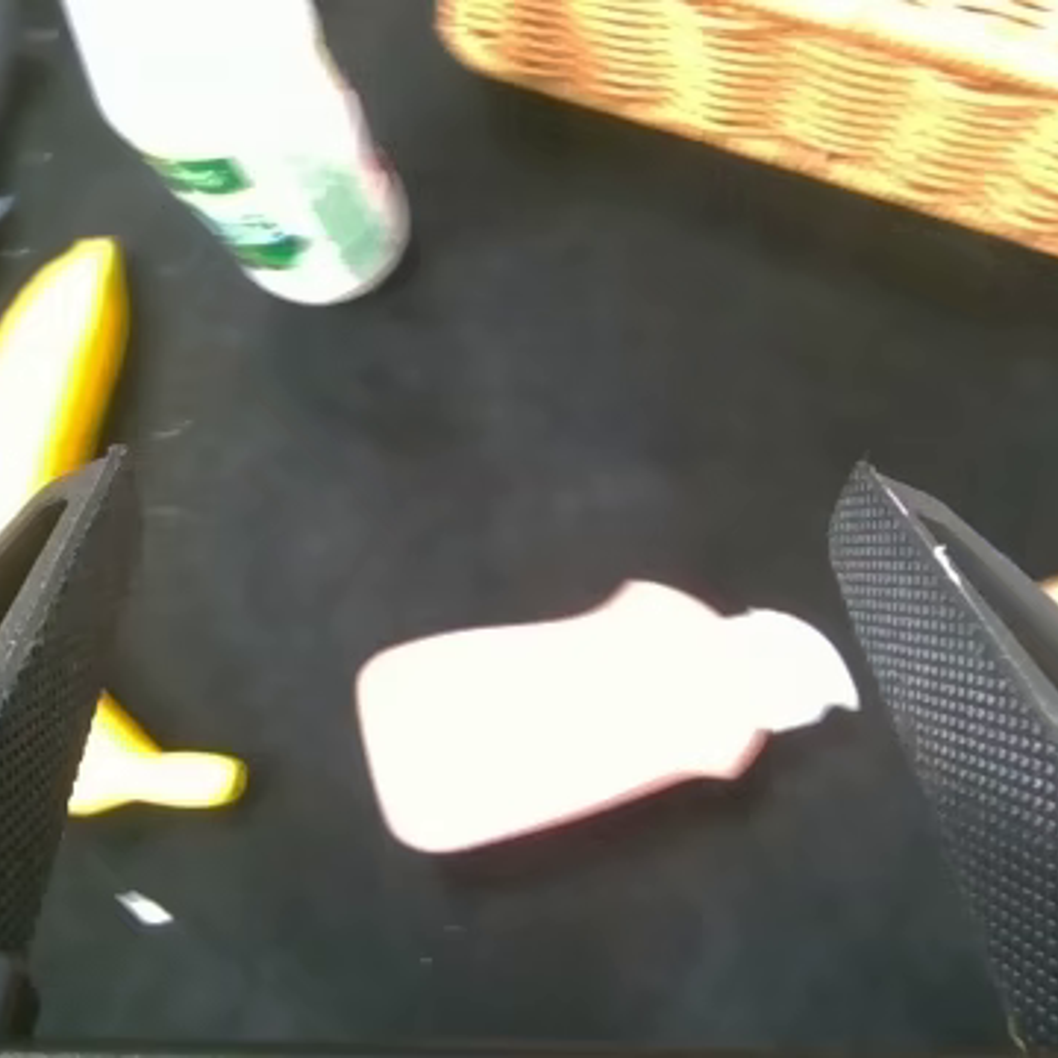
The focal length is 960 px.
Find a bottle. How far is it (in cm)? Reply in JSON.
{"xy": [221, 89], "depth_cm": 21.3}
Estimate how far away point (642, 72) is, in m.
0.265
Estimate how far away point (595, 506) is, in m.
0.269
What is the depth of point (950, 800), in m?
0.098
